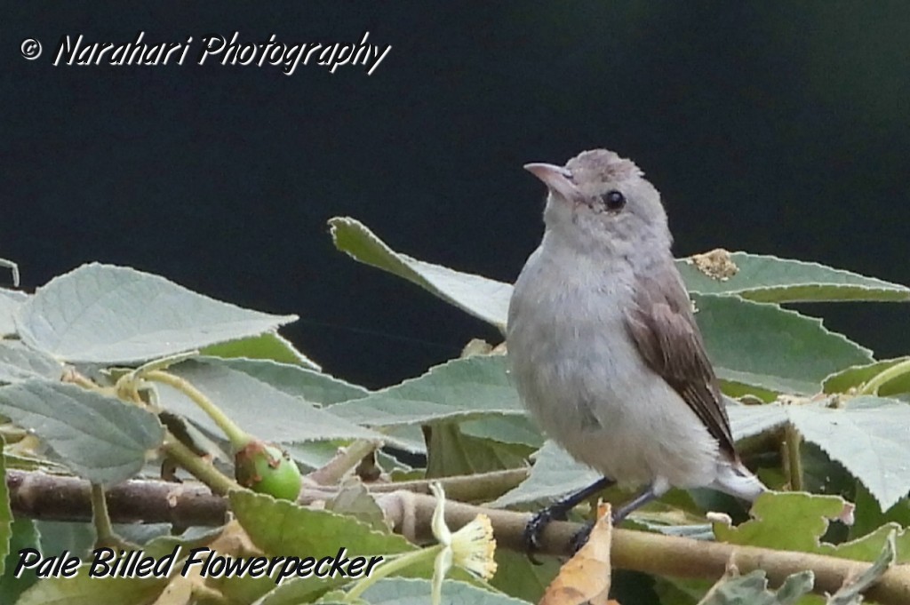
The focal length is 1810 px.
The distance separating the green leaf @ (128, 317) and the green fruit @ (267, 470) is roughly 2.1 inches.
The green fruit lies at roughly 11.4 inches from the camera.
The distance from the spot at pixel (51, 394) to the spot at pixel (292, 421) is 1.7 inches.
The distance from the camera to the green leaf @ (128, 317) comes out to 12.9 inches.
